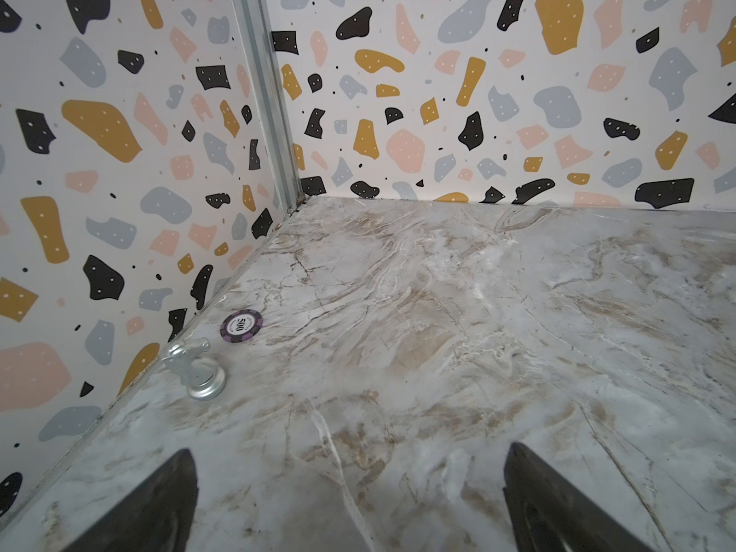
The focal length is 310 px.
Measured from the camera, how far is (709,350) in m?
0.242

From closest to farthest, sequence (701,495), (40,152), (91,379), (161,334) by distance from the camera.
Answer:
(701,495), (40,152), (91,379), (161,334)

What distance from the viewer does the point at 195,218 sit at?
1.206 ft

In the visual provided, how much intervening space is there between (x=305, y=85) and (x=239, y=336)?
36.0 cm

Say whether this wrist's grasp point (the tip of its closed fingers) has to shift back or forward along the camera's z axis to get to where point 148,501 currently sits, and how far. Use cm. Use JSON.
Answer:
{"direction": "back", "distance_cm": 2.4}

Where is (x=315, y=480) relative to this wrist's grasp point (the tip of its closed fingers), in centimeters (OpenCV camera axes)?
(-2.7, 6.4, 9.1)

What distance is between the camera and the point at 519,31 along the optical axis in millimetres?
373

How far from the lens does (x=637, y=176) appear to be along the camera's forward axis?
422mm

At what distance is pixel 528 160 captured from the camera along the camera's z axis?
1.447ft

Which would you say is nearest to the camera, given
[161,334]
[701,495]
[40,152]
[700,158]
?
[701,495]

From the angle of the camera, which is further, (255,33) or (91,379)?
(255,33)

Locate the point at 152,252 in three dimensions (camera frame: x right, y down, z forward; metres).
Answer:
(-0.230, -0.023, 0.319)

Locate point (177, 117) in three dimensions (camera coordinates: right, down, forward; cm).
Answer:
(-21.0, -16.2, 33.3)

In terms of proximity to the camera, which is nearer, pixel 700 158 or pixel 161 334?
pixel 161 334

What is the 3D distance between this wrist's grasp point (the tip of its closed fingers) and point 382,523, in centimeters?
10.5

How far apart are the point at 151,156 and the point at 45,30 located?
0.344 ft

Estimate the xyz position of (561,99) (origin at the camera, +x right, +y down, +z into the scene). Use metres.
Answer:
(0.233, -0.200, 0.397)

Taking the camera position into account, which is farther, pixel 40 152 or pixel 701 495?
pixel 40 152

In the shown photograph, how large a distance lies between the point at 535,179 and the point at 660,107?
0.441ft

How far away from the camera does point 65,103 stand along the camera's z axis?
0.782ft

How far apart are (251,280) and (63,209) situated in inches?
6.58

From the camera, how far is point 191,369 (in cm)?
21.7

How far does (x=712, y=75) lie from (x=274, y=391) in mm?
533

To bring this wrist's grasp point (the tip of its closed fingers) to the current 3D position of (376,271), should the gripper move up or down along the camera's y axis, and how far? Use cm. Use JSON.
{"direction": "up", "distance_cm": 5.7}

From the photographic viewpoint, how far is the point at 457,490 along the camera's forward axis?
178 millimetres

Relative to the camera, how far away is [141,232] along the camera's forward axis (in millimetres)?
305

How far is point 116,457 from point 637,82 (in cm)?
59.8
